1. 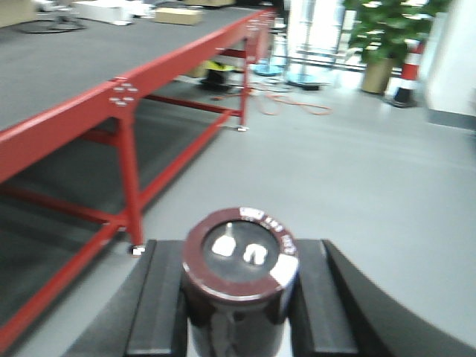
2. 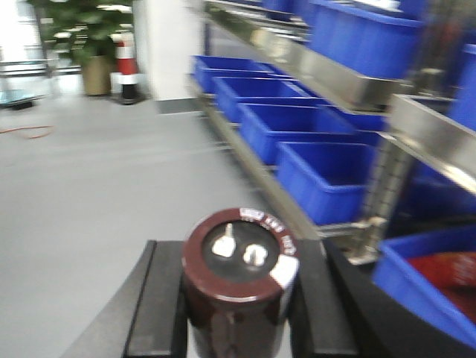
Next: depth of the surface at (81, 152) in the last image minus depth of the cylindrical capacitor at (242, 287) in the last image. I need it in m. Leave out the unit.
2.20

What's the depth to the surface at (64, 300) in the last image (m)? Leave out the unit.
1.38

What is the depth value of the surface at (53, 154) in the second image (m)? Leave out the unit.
2.26

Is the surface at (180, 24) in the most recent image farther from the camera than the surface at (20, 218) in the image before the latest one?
Yes

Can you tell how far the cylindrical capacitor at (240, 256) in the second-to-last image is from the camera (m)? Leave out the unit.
0.10

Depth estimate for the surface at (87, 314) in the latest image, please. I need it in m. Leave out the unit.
1.33

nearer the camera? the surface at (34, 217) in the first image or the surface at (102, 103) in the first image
surface at (102, 103) in the first image

